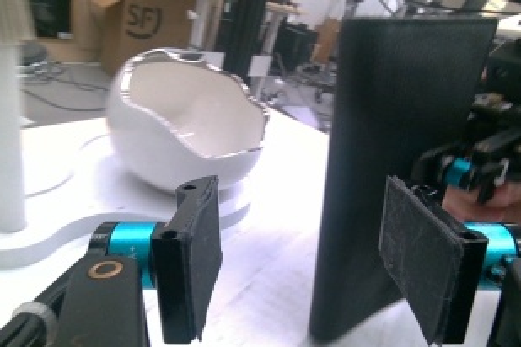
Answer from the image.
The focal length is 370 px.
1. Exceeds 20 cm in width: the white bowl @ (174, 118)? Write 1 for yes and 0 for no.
0
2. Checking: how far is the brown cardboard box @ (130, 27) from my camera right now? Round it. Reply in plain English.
It's 218 cm away.
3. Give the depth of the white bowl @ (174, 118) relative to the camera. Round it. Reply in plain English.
About 36 cm from the camera.
